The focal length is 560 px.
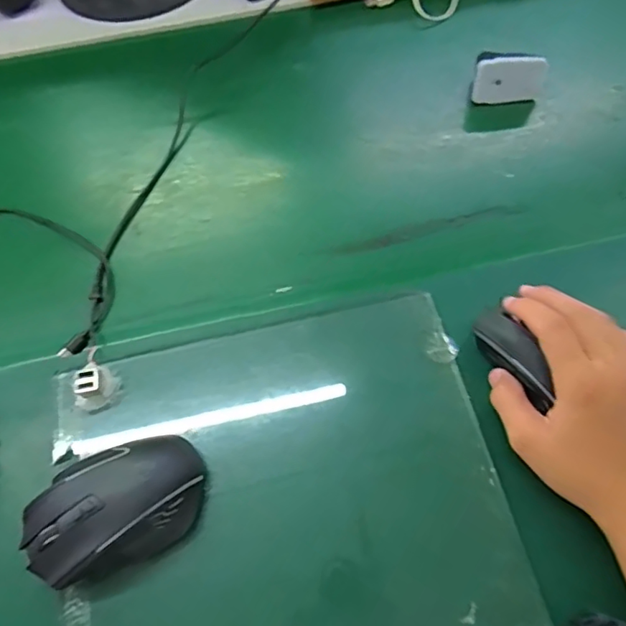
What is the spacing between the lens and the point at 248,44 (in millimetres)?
592

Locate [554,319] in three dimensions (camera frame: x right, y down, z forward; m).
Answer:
(0.157, 0.004, 0.361)

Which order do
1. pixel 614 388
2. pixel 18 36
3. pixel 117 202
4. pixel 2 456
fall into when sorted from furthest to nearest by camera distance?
pixel 18 36 > pixel 117 202 > pixel 2 456 > pixel 614 388

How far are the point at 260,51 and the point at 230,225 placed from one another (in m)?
0.21

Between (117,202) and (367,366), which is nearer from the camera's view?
(367,366)

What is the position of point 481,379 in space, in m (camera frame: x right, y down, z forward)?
(0.124, 0.049, 0.409)

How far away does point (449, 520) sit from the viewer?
382 millimetres

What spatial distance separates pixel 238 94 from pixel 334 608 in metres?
0.49

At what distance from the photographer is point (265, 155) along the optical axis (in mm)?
585

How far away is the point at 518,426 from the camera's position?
0.37 m

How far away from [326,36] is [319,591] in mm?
550

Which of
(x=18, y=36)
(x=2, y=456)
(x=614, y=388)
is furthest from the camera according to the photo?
(x=18, y=36)

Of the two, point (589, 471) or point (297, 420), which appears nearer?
point (589, 471)

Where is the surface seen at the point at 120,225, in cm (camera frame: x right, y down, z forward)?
(-17.6, -8.0, 50.9)

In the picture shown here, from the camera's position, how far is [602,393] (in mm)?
343

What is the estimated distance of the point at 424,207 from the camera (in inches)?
22.27

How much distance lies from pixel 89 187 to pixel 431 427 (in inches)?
15.49

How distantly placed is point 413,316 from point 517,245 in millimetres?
130

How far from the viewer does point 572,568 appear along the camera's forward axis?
0.35 meters

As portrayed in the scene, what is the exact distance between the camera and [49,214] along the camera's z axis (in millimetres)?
533

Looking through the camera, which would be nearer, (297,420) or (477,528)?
(477,528)

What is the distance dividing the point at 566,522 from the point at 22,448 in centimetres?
38.3

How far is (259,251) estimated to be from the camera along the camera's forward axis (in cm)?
49.8
